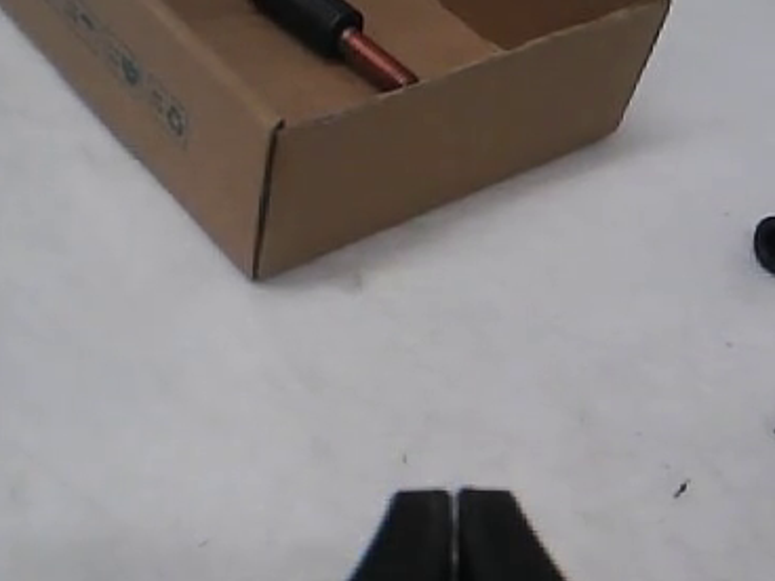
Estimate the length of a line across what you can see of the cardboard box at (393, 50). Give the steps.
True size ~ 18.0 cm
Edges: (43, 50), (649, 50)
Size in pixels = 649 - 43 = 606 px
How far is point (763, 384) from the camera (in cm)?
27.9
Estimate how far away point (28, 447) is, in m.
0.21
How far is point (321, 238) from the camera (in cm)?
26.8
